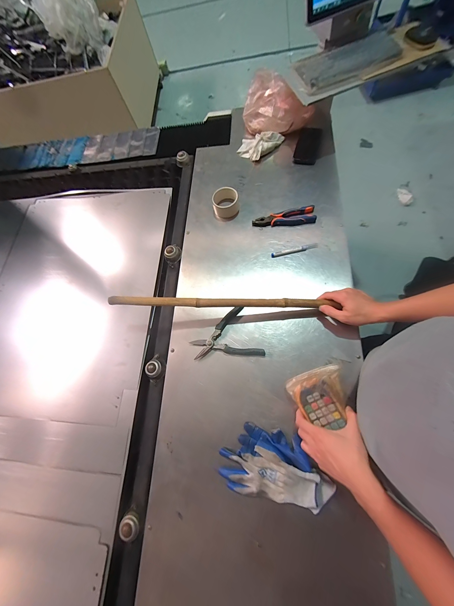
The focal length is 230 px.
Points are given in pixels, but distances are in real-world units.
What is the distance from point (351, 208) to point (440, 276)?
755 millimetres

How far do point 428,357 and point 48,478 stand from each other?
825 mm

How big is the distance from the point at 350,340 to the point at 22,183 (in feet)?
4.34

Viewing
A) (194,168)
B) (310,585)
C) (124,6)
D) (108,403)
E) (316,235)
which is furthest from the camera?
(124,6)

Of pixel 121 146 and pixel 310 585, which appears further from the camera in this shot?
pixel 121 146

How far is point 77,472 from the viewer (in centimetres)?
57.2

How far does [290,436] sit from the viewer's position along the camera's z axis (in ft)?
1.78

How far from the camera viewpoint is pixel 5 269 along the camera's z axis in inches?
31.09

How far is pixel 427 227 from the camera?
1.51m

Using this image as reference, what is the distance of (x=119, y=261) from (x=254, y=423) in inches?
26.26

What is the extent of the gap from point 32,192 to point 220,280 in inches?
33.19

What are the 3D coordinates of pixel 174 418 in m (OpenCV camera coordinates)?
(-0.132, 0.292, 0.592)

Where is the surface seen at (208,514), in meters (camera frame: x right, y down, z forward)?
(-0.040, 0.468, 0.517)

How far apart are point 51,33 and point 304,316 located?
221.8 centimetres

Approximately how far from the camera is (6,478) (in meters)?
0.58

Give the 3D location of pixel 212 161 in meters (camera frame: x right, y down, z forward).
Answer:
(-0.053, -0.518, 0.853)

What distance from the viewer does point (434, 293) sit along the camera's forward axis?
46.3 cm

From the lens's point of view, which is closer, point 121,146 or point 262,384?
point 262,384

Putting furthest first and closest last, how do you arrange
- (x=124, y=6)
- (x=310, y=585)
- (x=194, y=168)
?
(x=124, y=6)
(x=194, y=168)
(x=310, y=585)

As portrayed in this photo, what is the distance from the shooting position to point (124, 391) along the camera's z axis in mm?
634

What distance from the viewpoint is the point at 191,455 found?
1.843 ft

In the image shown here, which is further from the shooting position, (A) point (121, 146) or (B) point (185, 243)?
(A) point (121, 146)

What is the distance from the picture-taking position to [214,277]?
0.73m
